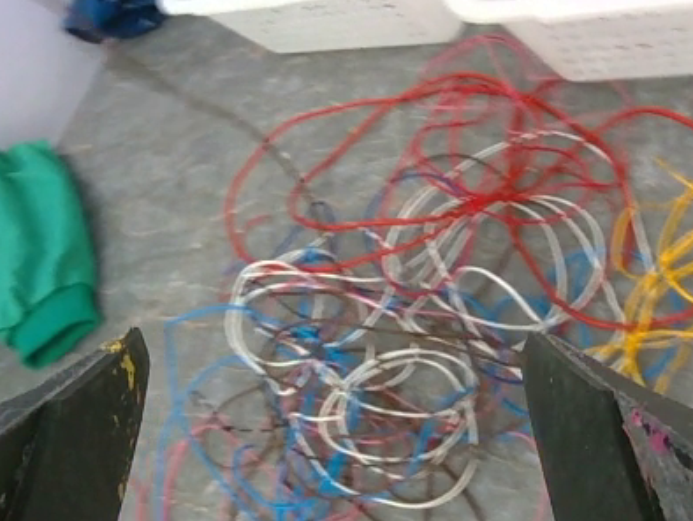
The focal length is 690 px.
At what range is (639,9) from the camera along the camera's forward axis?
0.295 metres

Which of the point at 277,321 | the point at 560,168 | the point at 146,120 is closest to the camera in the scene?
the point at 560,168

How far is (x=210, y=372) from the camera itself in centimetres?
48.0

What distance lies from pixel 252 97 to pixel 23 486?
0.537 metres

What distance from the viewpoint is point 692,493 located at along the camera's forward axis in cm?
7.9

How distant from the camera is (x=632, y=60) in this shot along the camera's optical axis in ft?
1.213

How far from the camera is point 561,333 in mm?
358

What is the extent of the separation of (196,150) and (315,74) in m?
0.129

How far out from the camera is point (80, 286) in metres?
0.571

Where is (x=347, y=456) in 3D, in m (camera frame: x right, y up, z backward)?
(0.001, -0.110, -0.387)

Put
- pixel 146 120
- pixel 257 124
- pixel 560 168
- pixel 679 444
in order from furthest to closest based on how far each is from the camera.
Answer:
pixel 146 120, pixel 257 124, pixel 560 168, pixel 679 444

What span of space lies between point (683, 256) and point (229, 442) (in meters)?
0.289

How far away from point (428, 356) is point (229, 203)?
23.4 centimetres

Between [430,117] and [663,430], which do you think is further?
[430,117]

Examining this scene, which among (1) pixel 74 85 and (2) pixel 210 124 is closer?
(2) pixel 210 124

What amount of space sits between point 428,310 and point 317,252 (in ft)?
0.358

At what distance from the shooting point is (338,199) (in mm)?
489

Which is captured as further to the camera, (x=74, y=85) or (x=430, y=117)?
(x=74, y=85)

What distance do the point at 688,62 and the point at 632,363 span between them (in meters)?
0.162

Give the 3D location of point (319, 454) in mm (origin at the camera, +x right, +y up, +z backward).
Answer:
(-16, -113, -401)

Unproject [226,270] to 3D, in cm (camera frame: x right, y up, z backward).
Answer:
(-9.1, -0.7, -51.8)

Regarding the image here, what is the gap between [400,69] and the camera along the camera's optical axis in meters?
0.515

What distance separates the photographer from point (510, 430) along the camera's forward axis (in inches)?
13.78
